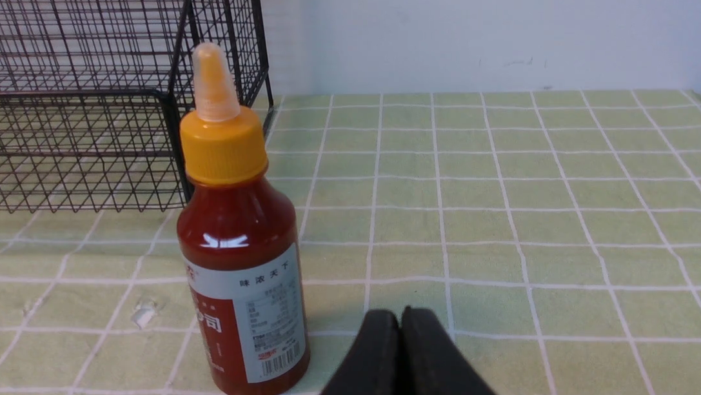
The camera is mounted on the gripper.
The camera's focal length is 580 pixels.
**Give the 3D distance separating the point at [256, 122] and the point at [554, 86]. No need to be exact. Write numbers in words.**
Four hundred thirty millimetres

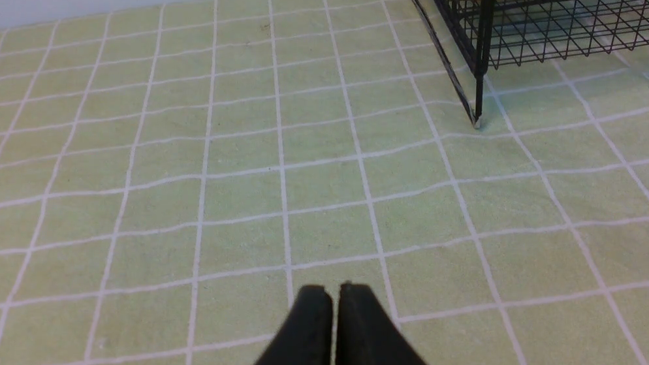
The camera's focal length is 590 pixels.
**Give the 3D distance separating the point at [546, 262] and the point at [614, 2]. No need to be exact. Write numbers in words.**
Two hundred seventy-one millimetres

